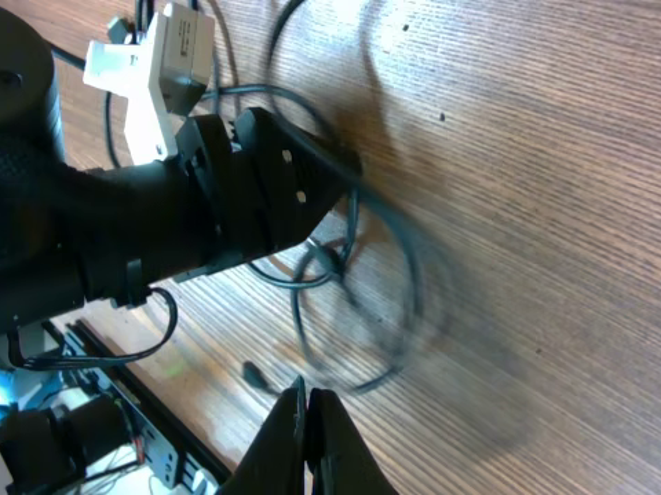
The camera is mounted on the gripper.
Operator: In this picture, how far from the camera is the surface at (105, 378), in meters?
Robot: 0.510 m
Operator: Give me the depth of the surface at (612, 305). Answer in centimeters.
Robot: 21.8 cm
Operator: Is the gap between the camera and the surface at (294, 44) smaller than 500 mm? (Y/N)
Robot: Y
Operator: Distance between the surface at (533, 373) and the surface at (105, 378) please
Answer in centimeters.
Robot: 46.6 cm
